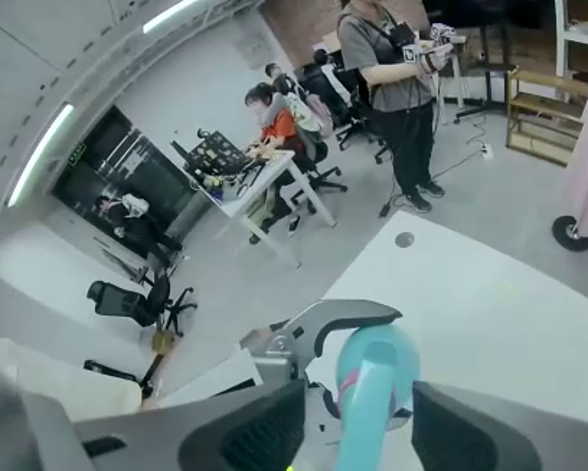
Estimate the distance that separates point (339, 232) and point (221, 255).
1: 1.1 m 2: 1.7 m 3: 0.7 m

2

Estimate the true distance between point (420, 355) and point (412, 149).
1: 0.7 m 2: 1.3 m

2

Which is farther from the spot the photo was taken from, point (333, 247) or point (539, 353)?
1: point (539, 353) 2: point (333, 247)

2

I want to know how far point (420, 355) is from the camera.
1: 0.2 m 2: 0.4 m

2

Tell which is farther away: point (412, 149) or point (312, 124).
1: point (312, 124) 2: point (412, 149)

1

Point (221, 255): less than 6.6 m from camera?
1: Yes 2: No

1

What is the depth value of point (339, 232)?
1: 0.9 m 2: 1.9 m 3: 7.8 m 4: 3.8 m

2

